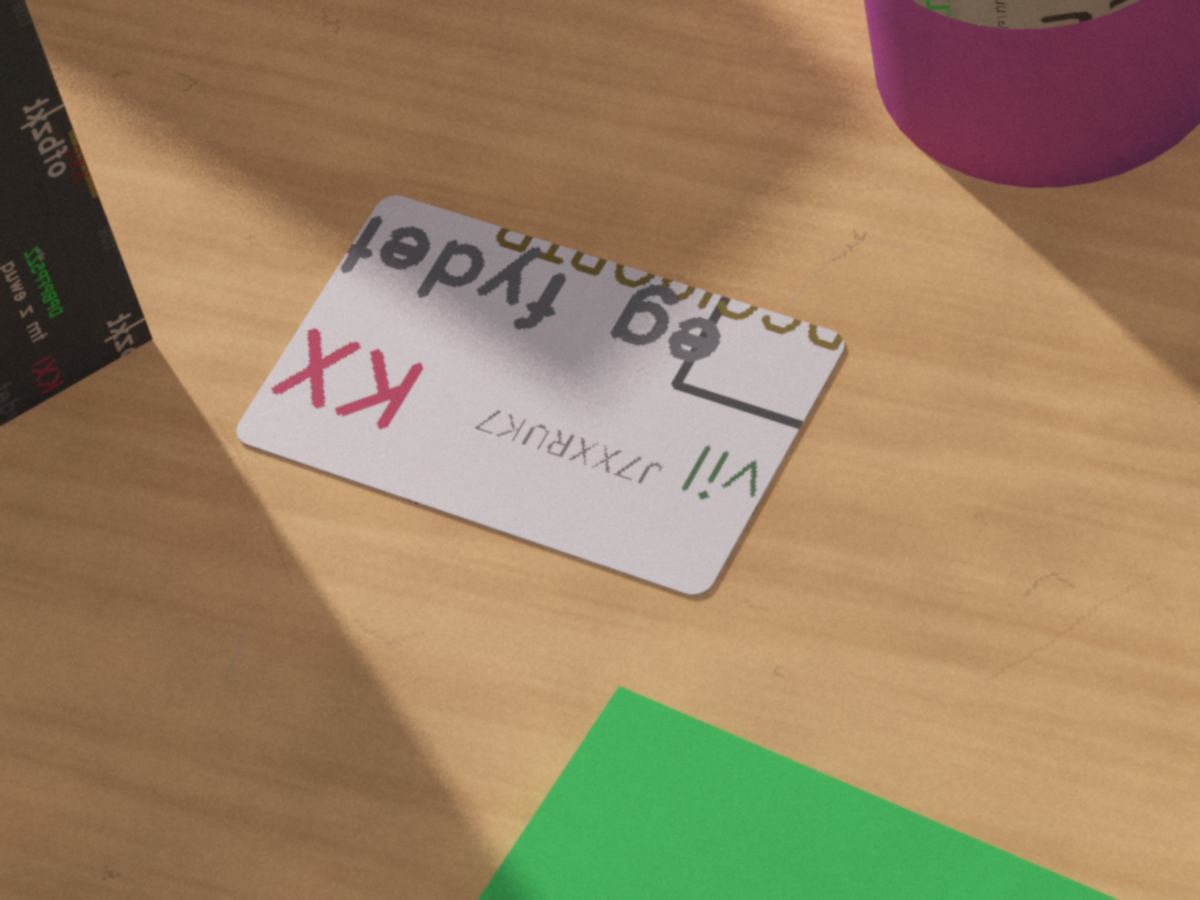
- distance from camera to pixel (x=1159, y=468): 70.7 cm
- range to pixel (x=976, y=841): 66.8 cm
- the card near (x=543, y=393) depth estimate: 73.1 cm
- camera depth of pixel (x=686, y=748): 68.5 cm
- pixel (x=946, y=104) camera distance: 73.3 cm
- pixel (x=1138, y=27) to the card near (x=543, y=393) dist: 11.1 cm
